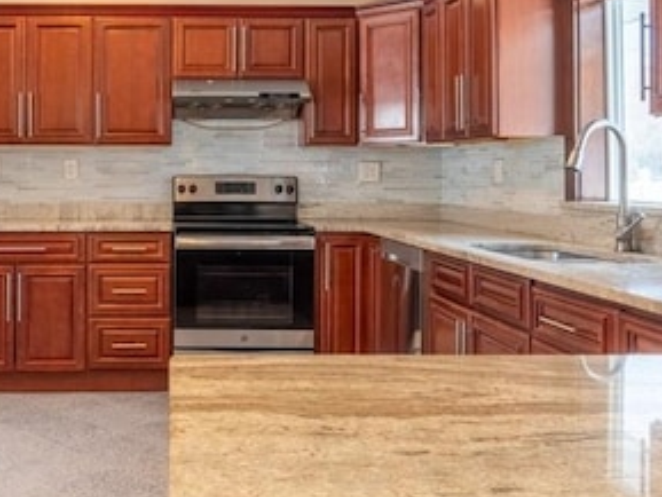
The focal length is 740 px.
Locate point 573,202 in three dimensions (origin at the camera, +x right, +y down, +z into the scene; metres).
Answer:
(1.01, -0.21, 3.46)

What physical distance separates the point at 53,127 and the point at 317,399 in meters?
3.42

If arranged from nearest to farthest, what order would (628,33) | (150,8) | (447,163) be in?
(628,33), (150,8), (447,163)

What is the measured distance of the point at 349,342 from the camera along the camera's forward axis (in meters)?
4.01

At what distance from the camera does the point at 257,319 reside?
155 inches

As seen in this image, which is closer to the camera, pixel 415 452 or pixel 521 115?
pixel 415 452

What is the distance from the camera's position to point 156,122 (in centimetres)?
402

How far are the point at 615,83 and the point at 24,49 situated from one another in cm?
292

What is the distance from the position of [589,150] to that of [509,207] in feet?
2.08

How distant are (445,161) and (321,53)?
1052mm

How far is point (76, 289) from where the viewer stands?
3.73 meters

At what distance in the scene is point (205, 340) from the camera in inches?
152

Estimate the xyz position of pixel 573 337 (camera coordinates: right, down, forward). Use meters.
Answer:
(0.66, 0.24, 2.32)

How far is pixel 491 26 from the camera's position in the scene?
11.1 feet

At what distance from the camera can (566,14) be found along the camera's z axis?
3.41 metres

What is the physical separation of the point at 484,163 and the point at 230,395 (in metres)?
3.49

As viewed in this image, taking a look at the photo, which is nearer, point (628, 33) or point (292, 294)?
point (628, 33)

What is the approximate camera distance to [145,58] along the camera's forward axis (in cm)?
399

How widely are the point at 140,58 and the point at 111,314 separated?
143cm

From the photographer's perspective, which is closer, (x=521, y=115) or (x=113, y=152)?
(x=521, y=115)

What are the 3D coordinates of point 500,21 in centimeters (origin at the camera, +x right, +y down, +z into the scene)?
(72, -99, 335)

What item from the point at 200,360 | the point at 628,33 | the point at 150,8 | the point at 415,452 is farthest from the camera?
the point at 150,8

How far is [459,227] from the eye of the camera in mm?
4125
